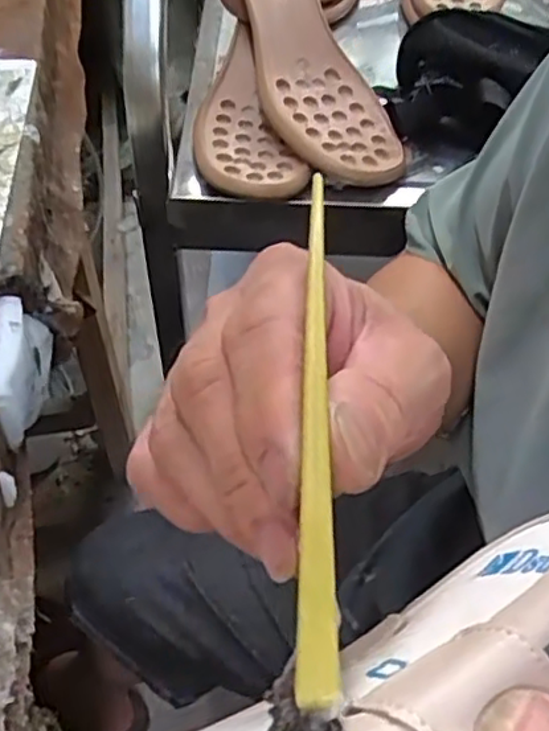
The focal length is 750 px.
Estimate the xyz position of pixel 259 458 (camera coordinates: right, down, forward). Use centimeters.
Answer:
(-0.3, 1.9, 16.3)

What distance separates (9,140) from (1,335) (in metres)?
0.196

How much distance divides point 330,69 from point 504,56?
15.6cm

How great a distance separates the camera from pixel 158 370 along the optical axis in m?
1.336

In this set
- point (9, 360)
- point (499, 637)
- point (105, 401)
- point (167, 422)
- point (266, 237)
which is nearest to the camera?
point (499, 637)

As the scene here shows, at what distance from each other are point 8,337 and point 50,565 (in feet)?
2.275

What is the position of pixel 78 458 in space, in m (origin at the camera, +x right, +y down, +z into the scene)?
(-0.307, 0.142, 1.212)

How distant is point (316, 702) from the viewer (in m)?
0.134

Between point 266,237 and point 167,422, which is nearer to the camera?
point 167,422

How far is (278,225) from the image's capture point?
560 mm

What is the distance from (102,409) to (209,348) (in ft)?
2.953

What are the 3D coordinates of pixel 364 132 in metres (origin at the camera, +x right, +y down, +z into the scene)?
(0.068, -0.177, 0.552)

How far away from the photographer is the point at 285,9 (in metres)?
0.561

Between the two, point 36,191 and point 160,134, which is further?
point 36,191

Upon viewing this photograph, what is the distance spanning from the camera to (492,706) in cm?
14.2

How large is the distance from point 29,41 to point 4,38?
0.073 feet

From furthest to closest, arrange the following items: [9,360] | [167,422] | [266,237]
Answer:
1. [266,237]
2. [9,360]
3. [167,422]

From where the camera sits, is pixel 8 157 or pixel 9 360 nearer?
pixel 9 360

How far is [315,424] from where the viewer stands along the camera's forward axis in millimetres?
157

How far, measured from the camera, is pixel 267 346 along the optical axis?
169mm

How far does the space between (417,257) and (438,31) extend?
262mm

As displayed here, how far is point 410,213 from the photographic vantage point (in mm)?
437

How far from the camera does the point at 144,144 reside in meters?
0.527
